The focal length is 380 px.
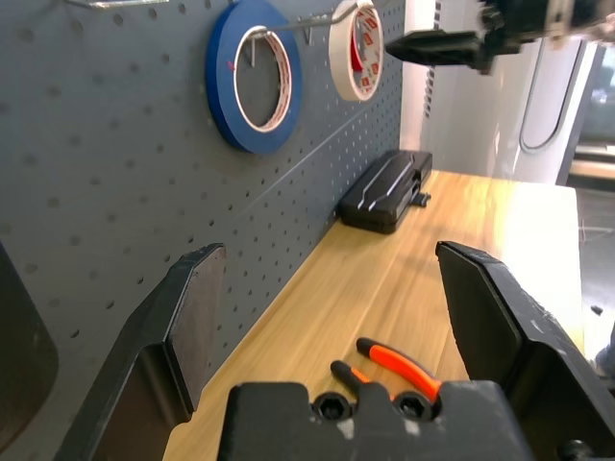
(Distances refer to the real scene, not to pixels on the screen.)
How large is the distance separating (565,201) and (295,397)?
1.918ft

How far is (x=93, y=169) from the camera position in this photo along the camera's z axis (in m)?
0.20

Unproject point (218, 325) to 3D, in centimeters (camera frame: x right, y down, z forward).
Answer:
(-7.6, 8.2, 32.9)

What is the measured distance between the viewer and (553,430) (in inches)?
2.81

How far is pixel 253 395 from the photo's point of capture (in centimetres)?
6.1

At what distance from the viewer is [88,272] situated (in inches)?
8.43

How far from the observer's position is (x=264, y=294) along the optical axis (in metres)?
0.39

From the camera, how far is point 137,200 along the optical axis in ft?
0.77

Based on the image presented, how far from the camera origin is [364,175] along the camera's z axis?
560 millimetres

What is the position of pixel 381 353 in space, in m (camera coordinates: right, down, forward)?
(0.065, 0.106, 0.324)

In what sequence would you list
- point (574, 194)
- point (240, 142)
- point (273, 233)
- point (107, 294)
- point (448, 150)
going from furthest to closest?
point (448, 150)
point (574, 194)
point (273, 233)
point (240, 142)
point (107, 294)

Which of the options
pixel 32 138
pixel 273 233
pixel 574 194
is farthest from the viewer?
pixel 574 194

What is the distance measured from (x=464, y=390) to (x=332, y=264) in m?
0.39

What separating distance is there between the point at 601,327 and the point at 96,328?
1.26m

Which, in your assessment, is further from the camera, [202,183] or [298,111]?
[298,111]

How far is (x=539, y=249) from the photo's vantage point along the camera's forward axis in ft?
1.44

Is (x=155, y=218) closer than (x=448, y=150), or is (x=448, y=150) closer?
(x=155, y=218)

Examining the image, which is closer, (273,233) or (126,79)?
(126,79)

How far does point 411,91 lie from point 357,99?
2.340ft

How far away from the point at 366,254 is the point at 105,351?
0.992 ft

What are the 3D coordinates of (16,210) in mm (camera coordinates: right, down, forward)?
(-136, -10, 176)

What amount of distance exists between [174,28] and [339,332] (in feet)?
0.93

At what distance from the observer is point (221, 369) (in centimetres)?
34.2
